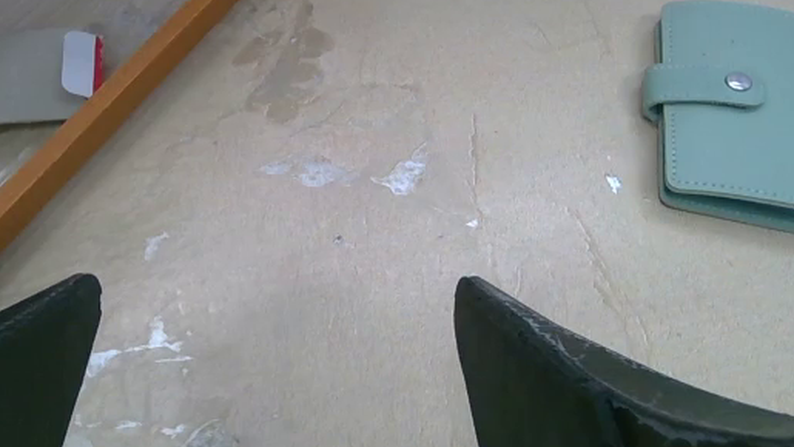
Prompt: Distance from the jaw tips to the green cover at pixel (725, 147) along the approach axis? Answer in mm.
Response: Still 90 millimeters.

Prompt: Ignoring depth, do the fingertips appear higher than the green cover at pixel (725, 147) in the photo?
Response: No.

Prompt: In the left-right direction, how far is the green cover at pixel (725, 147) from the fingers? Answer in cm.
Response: Approximately 17.5 centimeters to the right.

